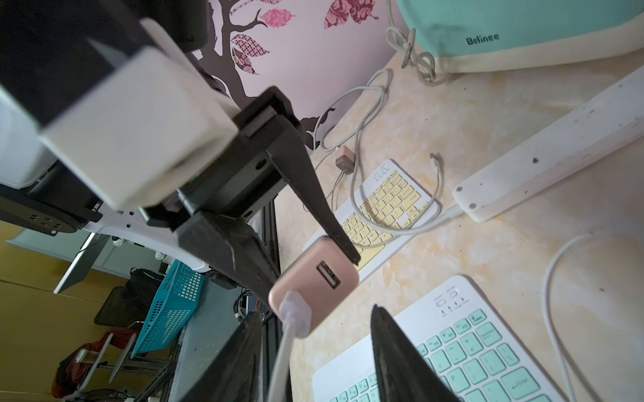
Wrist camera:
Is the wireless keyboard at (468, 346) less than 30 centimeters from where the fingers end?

yes

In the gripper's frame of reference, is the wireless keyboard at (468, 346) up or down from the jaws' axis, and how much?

down by 13.2 centimeters

